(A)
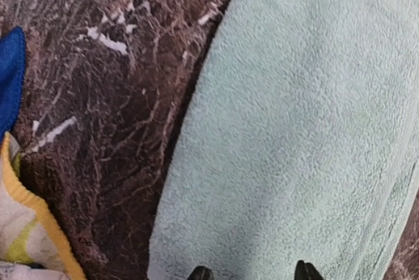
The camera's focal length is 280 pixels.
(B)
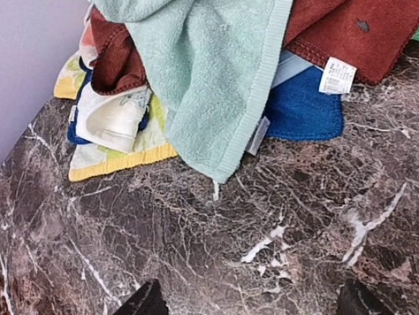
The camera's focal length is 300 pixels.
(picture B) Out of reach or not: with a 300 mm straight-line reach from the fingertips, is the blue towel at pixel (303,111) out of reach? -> No
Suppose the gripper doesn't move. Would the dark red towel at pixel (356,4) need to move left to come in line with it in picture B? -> Yes
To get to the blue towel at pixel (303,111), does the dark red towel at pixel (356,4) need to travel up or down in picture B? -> Down
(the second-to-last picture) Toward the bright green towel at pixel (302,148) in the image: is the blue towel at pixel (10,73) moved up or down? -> Down
